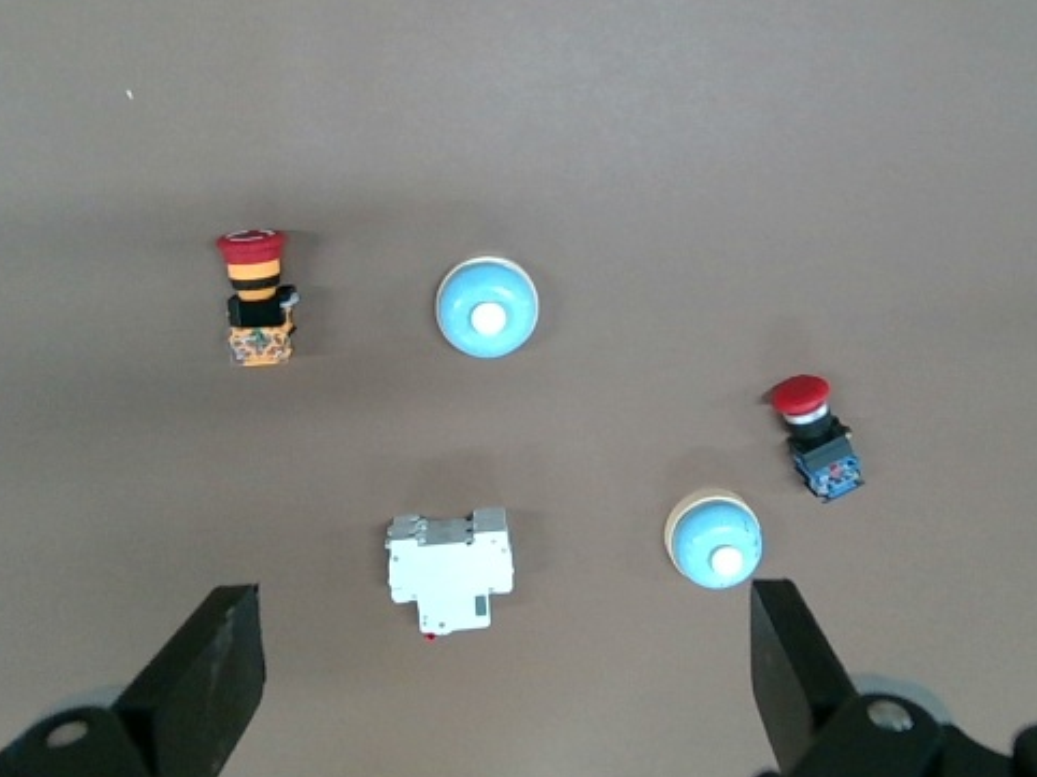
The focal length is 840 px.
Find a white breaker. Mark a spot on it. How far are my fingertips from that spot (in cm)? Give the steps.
Where the fingertips would meet: at (504, 597), depth: about 16.4 cm
White breaker: at (448, 567), depth: about 52.3 cm
Ahead = object depth - fingertip depth = 52.3 - 16.4 = 35.9 cm
Right of the fingertips: about -5.9 cm
Down from the fingertips: about 11.2 cm
Straight-line distance = sqrt(ahead^2 + right^2 + down^2) = sqrt(35.9^2 + (-5.9)^2 + 11.2^2) = 38.1 cm
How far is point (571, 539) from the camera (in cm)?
56.7
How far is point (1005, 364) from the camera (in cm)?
57.6
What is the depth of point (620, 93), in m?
0.51
